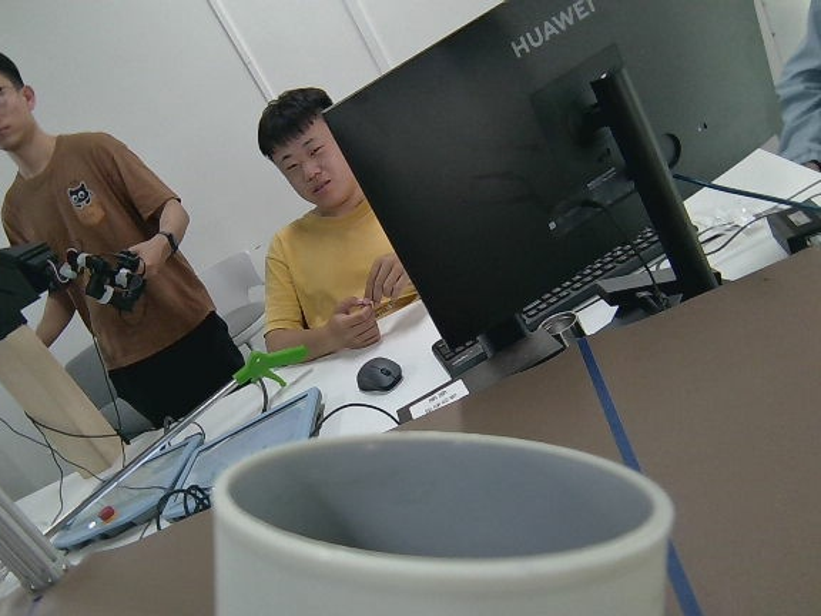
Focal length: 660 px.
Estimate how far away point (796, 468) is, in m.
0.438
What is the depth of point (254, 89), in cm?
247.8
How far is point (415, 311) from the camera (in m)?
1.413
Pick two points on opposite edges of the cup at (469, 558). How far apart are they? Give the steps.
Actual span ≈ 7.8 cm
Endpoints: (215, 558), (664, 558)
Apparent span = 664 − 215 = 449 px
